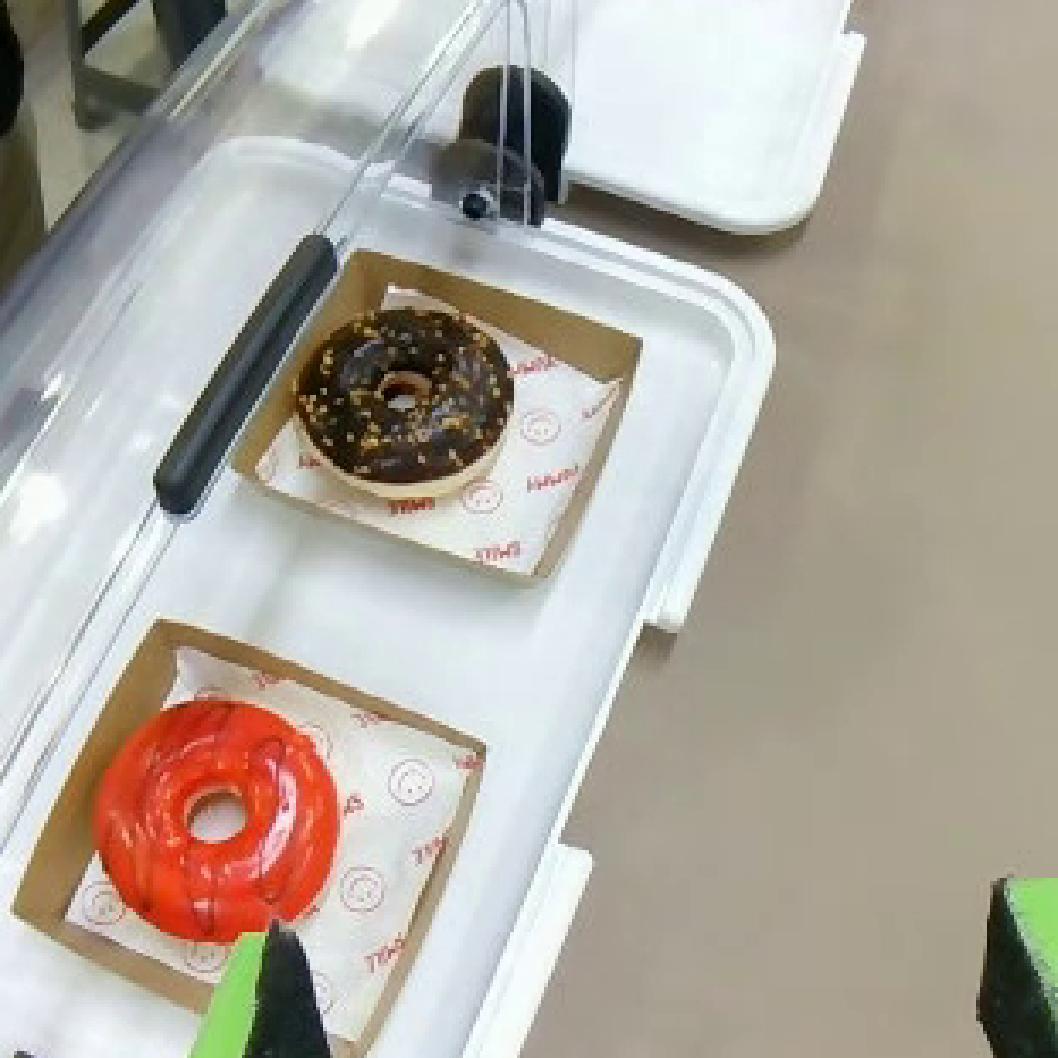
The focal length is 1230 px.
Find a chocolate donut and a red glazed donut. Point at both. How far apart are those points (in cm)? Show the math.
Chocolate donut: pixel (409, 389), depth ≈ 52.4 cm
Red glazed donut: pixel (195, 889), depth ≈ 42.2 cm
Gap in the image plane ≈ 20.4 cm
Depth gap = 52.4 − 42.2 = 10.2 cm
Straight-line distance = √(gap in the image plane² + depth gap²) = √(20.4² + 10.2²) = 22.8 cm
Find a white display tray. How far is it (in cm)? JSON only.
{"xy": [508, 661], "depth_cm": 50.5}
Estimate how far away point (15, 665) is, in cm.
46.7
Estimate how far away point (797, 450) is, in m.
0.603
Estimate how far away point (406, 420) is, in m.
0.519
